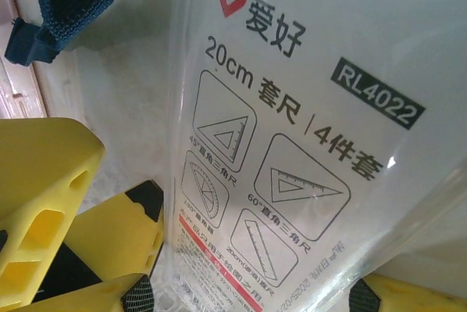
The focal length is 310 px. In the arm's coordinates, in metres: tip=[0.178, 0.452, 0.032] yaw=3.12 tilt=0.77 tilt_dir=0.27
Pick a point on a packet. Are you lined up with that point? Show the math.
Packet: pixel (281, 161)
Where the gripper would land if lowered vertically: (284, 256)
Gap right in the picture ≈ -0.006 m
Gap up in the picture ≈ 0.035 m
Picture right, in the arm's axes = (cos(yaw), sin(yaw)) = (cos(3.12), sin(3.12)) = (-1.000, 0.022)
Picture up, in the arm's axes = (-sin(yaw), cos(yaw)) = (-0.022, -1.000)
Move = gap right × picture right + gap up × picture up = -0.006 × (-1.000, 0.022) + 0.035 × (-0.022, -1.000) = (0.005, -0.035) m
New position = tip + move = (0.178, 0.452) + (0.005, -0.035) = (0.183, 0.417) m
Distance to move = √(0.005² + (-0.035)²) = 0.035 m
Lined up (within 0.02 m)? 0.035 ≥ 0.02, so no
